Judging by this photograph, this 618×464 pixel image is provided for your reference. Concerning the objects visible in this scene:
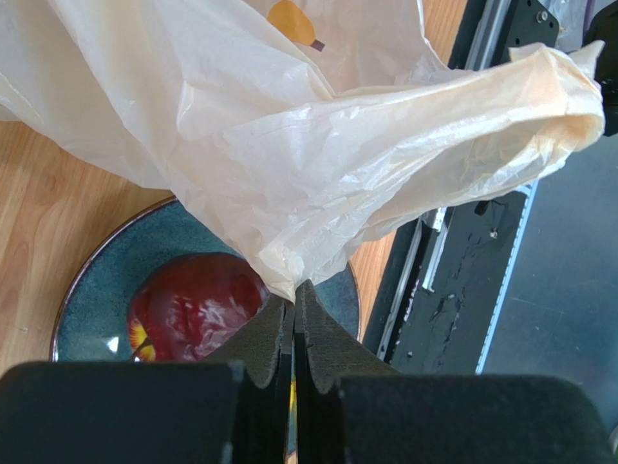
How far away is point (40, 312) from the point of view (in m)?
0.242

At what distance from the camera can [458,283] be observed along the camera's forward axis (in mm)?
413

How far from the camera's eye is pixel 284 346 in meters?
0.089

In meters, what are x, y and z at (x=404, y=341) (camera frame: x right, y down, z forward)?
(0.089, 0.102, 0.390)

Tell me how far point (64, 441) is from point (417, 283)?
1.246ft

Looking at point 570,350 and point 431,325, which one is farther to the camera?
point 570,350

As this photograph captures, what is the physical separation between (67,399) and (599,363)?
2.299ft

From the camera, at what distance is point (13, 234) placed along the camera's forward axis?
0.758ft

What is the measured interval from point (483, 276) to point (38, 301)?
0.386 metres

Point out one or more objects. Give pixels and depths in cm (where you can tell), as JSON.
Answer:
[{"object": "plate", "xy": [87, 299], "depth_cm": 23.2}, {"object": "bag", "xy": [315, 145]}]

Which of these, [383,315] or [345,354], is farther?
[383,315]

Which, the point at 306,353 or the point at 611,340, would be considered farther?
the point at 611,340

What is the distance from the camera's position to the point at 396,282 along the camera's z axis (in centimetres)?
39.2

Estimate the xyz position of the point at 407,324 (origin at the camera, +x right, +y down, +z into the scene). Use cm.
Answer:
(9.1, 8.6, 38.9)

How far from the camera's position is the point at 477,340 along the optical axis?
43.4 centimetres

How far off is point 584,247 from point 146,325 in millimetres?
521

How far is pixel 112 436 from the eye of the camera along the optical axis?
0.097ft

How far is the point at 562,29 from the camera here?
0.445 m
